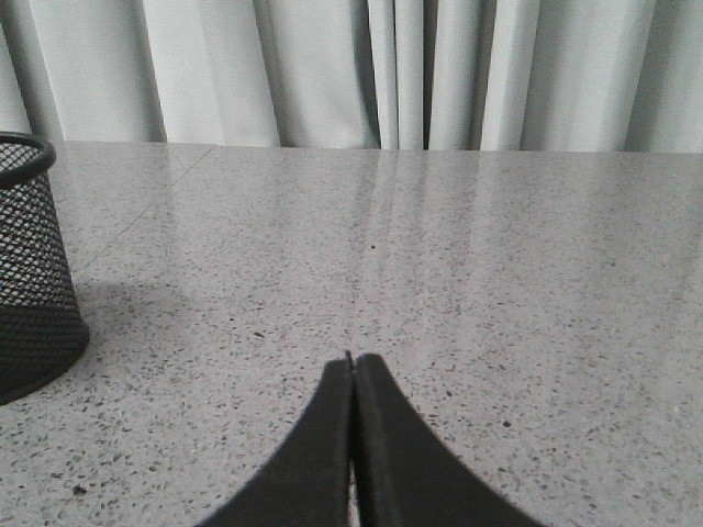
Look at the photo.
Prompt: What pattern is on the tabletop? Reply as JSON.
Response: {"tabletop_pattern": "speckled"}

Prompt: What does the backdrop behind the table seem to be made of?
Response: It seems to be made of hanging fabric, like a curtain.

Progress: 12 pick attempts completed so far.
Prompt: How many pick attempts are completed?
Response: 12 pick attempts have been completed.

Prompt: Is the gap between the camera and point (236, 85) smaller than 30 cm? Return a boolean.
Response: false

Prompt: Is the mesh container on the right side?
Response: No, it's on the left.

Prompt: From this vantage point, how far off is the bucket at pixel (30, 262), in cm?
Response: 22.6

